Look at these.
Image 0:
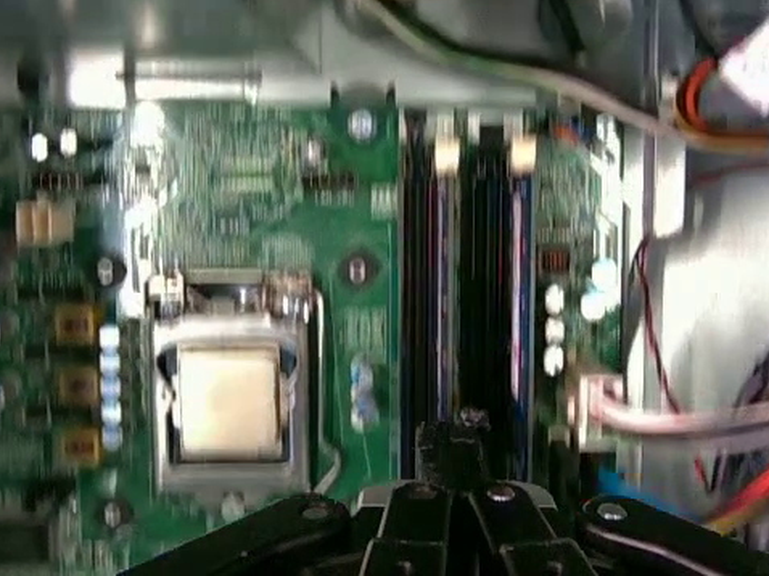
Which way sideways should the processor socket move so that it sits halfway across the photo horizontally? right
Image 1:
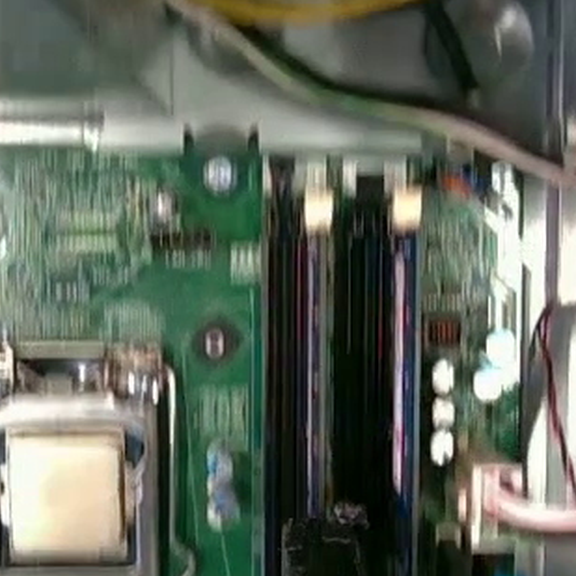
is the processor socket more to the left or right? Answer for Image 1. left
